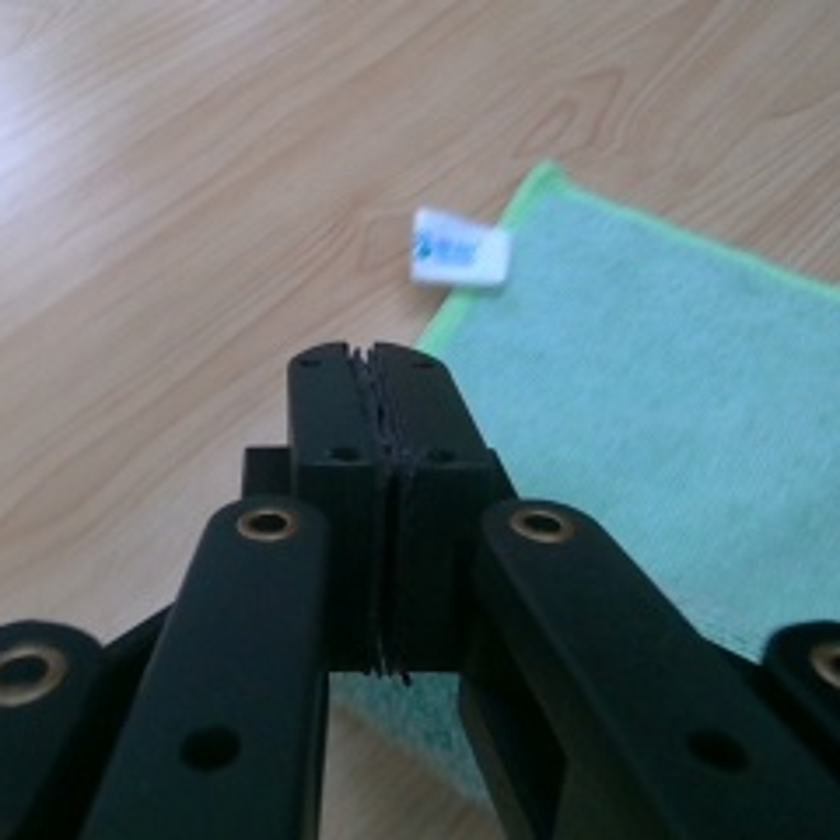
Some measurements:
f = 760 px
Tell me how wide the white tag is.
[a] 2.7 cm [b] 4.7 cm [c] 8.2 cm
a

Can you tell how far the towel is from the camera?
[a] 10.5 cm [b] 19.1 cm
b

